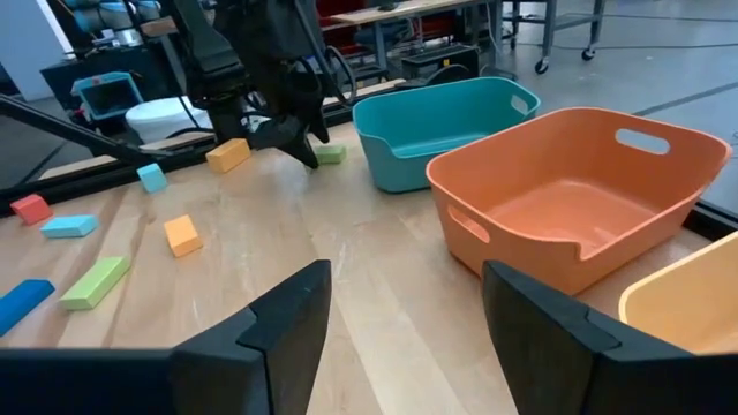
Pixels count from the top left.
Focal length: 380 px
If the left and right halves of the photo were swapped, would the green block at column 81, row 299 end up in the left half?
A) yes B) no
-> B
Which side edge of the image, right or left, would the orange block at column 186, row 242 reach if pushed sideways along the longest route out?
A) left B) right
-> B
